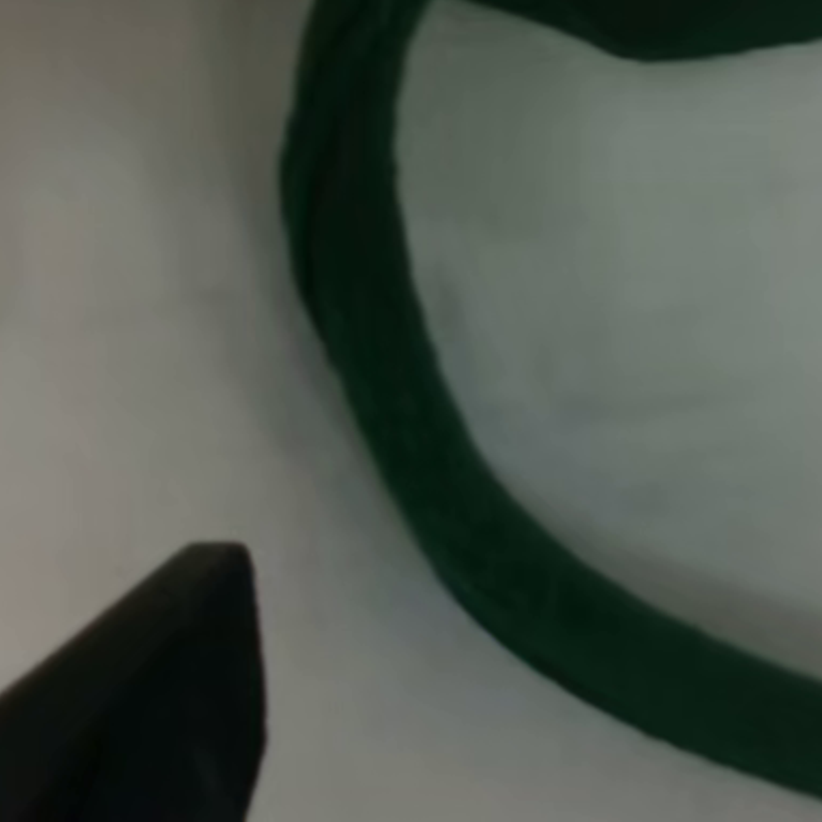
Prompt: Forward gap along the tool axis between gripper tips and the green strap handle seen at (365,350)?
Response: 5.9 centimeters

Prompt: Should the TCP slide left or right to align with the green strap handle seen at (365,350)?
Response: left

